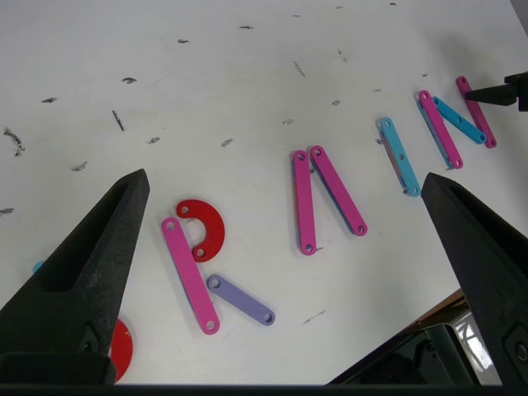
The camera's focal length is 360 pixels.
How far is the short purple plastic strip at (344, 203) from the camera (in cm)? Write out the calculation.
Physical span ≈ 13.1 cm
Endpoints: (313, 147), (362, 235)
Span in the image = √((362 - 313)² + (235 - 147)²) = 101 px
Depth = focal length · physical span / span in the image = 360 · 13.1 / 101 = 46.7 cm
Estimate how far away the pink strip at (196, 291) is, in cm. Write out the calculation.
Physical span ≈ 13.0 cm
Endpoints: (167, 218), (213, 333)
Span in the image = √((213 - 167)² + (333 - 218)²) = 124 px
Depth = focal length · physical span / span in the image = 360 · 13.0 / 124 = 37.7 cm
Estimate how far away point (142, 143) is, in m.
0.396
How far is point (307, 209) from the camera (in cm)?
43.3
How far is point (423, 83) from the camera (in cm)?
55.7
